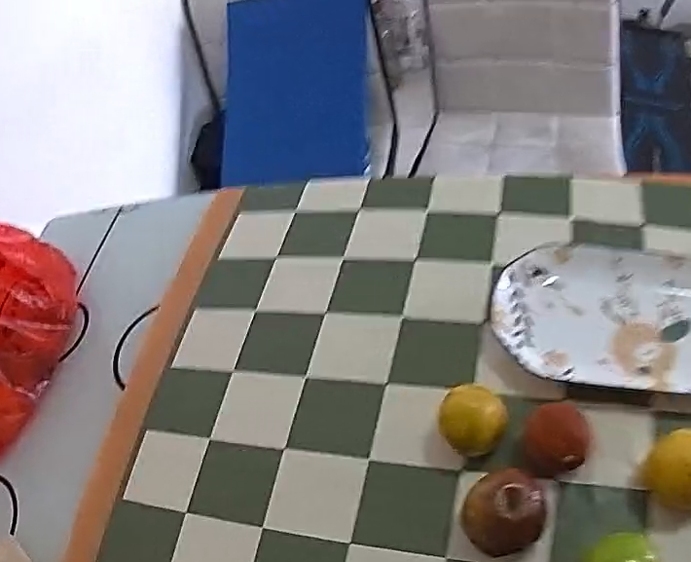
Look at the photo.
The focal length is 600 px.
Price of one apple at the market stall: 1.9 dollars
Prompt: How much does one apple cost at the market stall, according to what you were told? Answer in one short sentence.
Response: One apple costs 1.9 dollars.

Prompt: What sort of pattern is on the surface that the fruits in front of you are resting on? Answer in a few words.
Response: A green and cream checkered pattern

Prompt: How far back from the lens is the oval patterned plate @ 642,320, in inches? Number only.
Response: 19.8

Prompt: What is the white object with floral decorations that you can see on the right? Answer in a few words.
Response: A decorated serving plate

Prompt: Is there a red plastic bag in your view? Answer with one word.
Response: Yes

